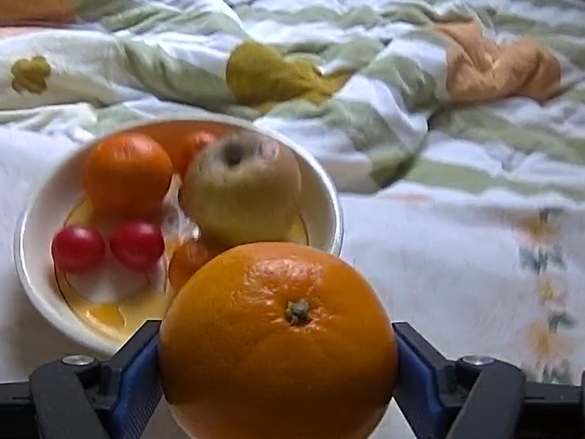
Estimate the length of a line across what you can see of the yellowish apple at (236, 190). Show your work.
Real size ≈ 7.2 cm
Opposite edges: (178, 197), (302, 184)
Size in the image = √((302 − 178)² + (197 − 184)²) = 125 px
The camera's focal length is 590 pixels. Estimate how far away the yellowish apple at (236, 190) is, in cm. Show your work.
Distance from the camera = focal length × real size ÷ size in the image = 590 × 7.2 ÷ 125 = 34.0 cm
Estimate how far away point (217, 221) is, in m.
0.324
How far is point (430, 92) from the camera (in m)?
0.771
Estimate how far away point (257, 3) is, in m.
1.030
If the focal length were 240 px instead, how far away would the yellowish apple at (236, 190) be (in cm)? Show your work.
Distance from the camera = focal length × real size ÷ size in the image = 240 × 7.2 ÷ 125 = 13.8 cm
